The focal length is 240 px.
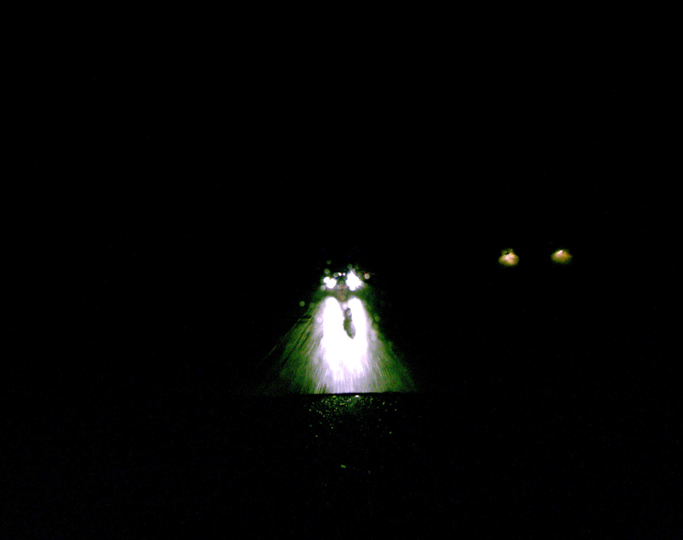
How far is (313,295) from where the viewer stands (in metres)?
16.7

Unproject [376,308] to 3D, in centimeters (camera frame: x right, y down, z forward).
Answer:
(144, 156, 1040)

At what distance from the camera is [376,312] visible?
9.57 m

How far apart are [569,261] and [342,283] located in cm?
8296

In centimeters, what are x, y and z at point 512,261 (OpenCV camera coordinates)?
(4880, -311, 6897)

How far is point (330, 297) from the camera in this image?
1556 centimetres

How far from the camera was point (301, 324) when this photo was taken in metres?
7.85

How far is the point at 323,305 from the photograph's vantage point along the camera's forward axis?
11812mm

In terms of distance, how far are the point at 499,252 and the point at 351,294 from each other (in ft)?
226

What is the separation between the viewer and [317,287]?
2507cm

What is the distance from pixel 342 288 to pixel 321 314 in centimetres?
638

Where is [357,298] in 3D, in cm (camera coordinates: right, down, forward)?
(93, 155, 1466)

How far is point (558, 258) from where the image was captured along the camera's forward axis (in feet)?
225

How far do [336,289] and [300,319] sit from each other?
23.9 feet

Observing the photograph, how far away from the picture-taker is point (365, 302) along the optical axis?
12477mm

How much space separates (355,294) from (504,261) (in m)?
69.2

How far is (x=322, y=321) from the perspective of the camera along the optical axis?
26.8 ft

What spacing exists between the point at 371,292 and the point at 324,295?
3.84 metres
